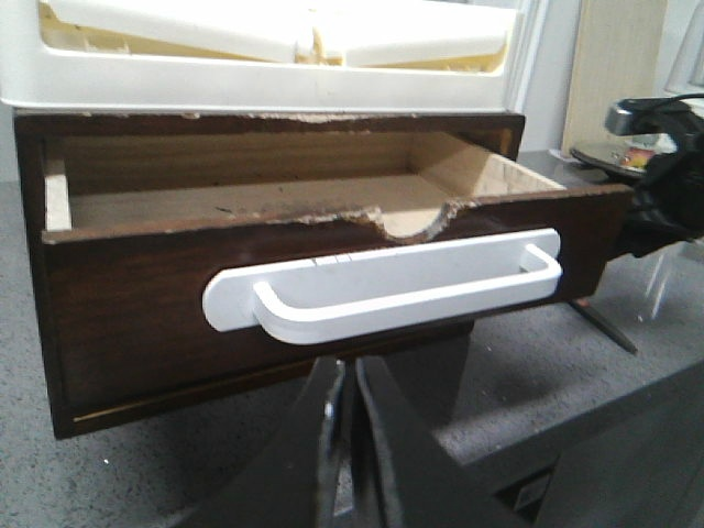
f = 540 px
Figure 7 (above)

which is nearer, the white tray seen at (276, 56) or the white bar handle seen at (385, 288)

white bar handle

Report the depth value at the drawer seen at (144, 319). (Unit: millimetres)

226

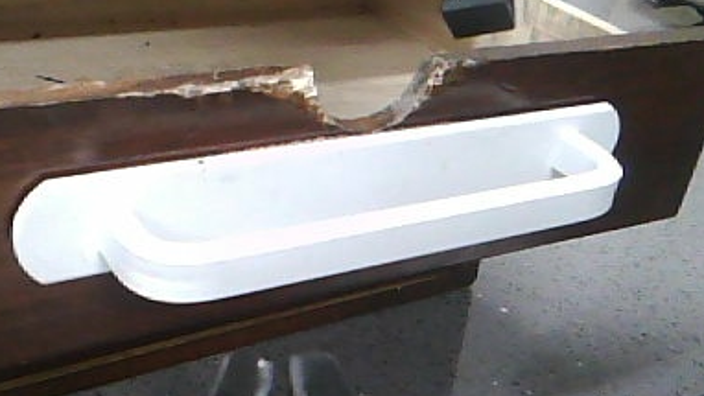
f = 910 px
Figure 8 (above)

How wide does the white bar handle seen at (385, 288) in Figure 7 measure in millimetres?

38

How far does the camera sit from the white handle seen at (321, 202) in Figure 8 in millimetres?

256

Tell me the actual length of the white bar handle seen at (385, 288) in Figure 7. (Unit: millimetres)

181

